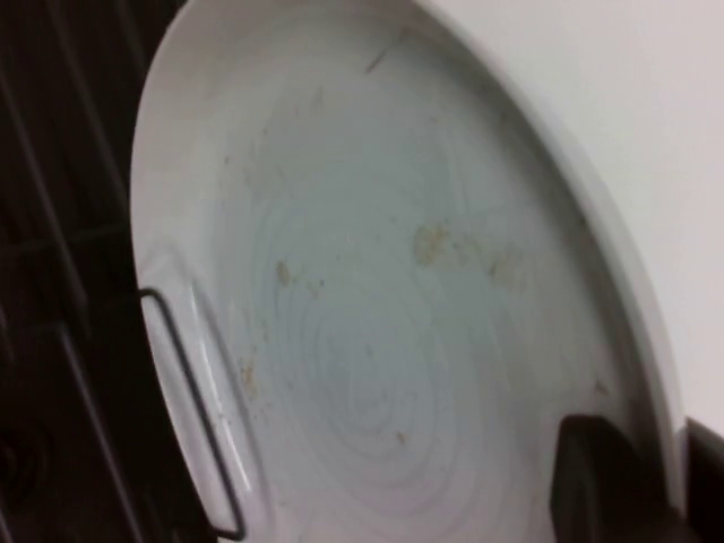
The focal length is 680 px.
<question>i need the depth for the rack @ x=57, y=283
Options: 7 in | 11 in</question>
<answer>11 in</answer>
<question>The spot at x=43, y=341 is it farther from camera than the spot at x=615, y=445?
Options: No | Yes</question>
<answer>Yes</answer>
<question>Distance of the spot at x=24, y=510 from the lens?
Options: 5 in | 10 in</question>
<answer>10 in</answer>
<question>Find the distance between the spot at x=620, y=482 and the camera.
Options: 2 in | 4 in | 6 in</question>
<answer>4 in</answer>
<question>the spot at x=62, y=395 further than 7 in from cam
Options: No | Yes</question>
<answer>Yes</answer>
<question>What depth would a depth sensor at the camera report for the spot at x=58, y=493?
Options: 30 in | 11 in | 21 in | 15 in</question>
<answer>11 in</answer>
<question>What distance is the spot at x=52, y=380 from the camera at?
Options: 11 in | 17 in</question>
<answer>11 in</answer>
